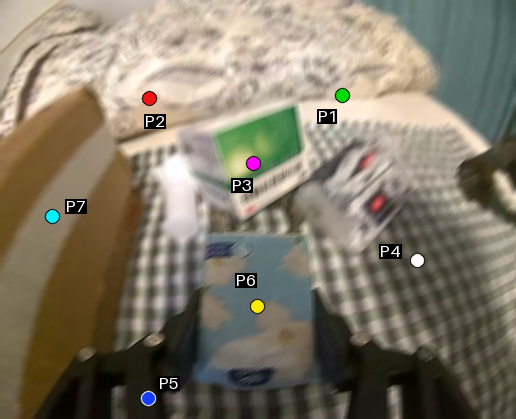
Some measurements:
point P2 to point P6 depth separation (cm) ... 22
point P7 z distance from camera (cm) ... 10
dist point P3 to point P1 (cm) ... 33
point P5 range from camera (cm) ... 4
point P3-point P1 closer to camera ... point P3
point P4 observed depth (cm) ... 18
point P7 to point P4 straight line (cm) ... 28
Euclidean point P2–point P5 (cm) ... 38
